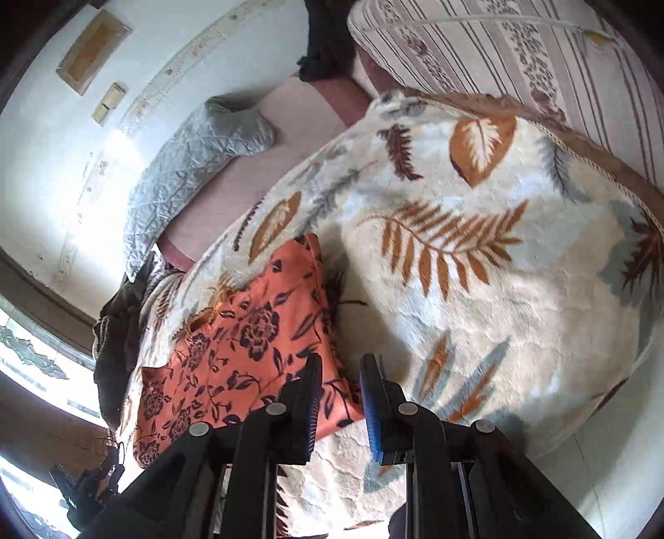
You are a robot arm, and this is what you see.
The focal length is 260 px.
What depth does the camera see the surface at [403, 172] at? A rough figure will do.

Its depth is about 13 in.

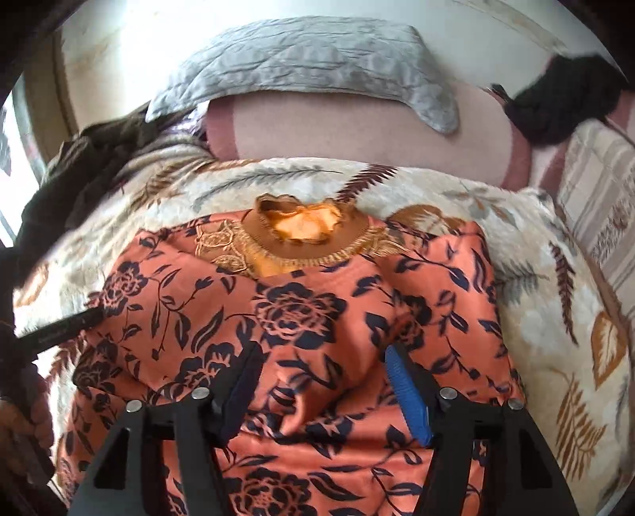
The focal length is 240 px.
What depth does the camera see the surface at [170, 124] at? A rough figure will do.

Its depth is about 18 in.

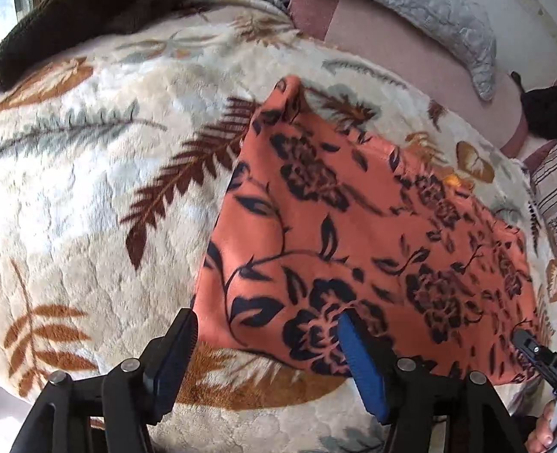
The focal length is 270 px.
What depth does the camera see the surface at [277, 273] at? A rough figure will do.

Its depth is about 6 in.

